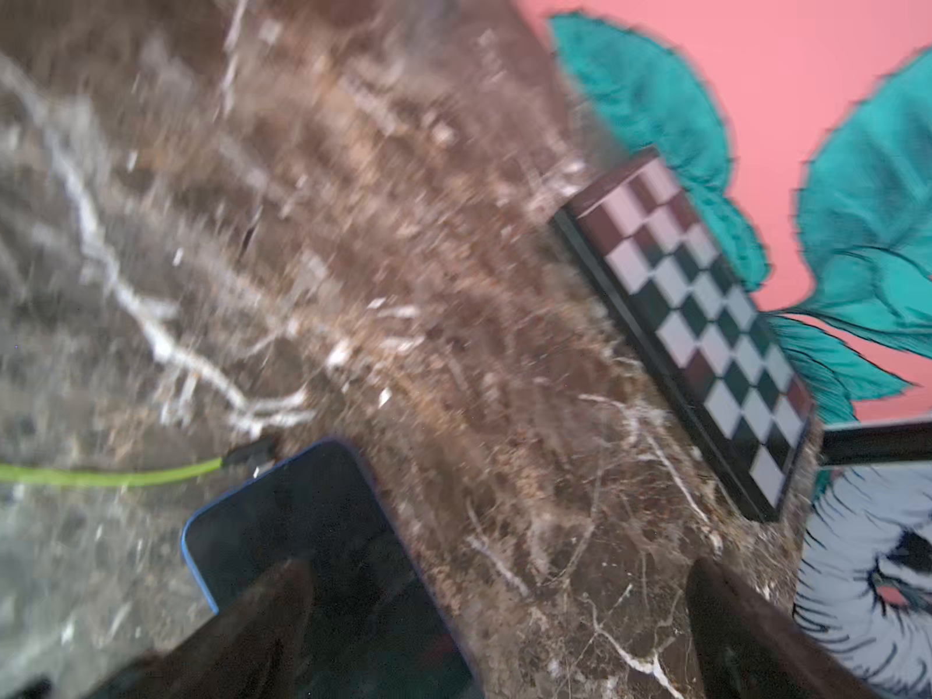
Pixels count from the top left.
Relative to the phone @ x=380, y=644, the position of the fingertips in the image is higher.
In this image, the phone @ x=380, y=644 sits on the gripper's left.
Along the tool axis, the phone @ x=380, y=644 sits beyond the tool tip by 4 centimetres.
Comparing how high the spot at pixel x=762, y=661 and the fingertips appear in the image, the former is lower.
